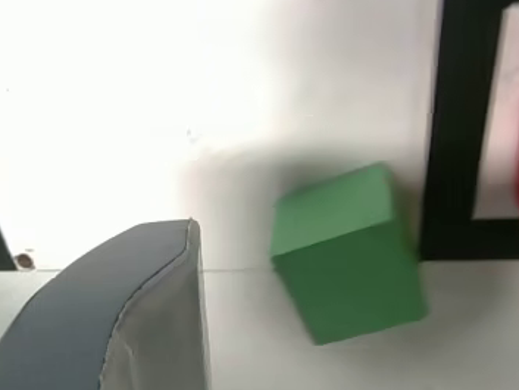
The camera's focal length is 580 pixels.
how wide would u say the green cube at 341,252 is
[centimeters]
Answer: 4.0cm
